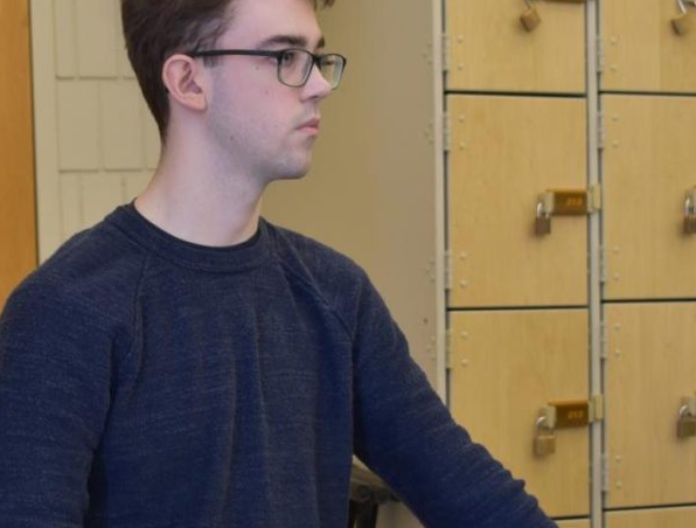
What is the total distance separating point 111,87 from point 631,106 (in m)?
1.47

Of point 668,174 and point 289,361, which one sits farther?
point 668,174

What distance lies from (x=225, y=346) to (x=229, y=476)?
0.45 feet

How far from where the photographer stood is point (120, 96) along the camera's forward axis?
4.03 meters

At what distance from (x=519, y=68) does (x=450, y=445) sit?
1.67 m

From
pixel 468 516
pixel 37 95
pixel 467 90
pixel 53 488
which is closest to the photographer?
pixel 53 488

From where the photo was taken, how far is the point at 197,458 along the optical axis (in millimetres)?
1505

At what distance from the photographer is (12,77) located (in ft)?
12.9

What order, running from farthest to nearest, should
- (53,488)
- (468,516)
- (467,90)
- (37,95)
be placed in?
1. (37,95)
2. (467,90)
3. (468,516)
4. (53,488)

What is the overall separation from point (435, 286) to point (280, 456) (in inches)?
62.6

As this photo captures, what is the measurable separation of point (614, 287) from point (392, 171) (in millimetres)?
567

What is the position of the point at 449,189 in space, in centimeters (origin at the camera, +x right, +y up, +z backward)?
(22, 16, -314)

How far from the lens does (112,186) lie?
4010 mm

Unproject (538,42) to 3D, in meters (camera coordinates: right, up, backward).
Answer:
(0.42, 0.49, -3.22)

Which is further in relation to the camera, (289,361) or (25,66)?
(25,66)

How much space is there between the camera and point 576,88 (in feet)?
10.7

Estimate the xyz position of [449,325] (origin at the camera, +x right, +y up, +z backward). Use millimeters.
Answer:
(217, -132, -3145)

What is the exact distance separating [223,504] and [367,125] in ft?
6.56

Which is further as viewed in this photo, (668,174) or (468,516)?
(668,174)

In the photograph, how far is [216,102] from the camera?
1.60m

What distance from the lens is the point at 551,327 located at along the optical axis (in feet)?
10.7

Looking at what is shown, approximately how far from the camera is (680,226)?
3376mm

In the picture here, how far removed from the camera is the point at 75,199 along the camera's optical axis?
13.1 ft
